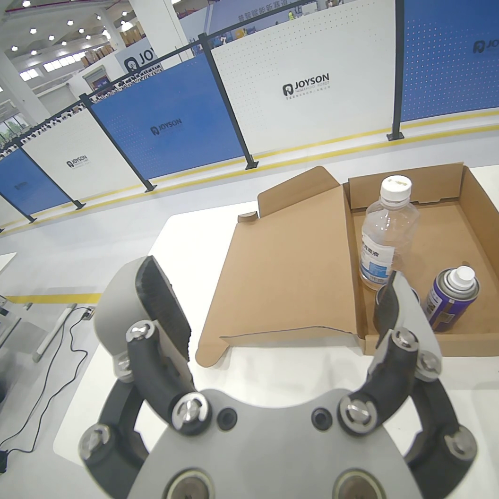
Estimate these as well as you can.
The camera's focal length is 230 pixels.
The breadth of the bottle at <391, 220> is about 6 cm.
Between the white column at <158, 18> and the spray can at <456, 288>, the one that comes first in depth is the spray can.
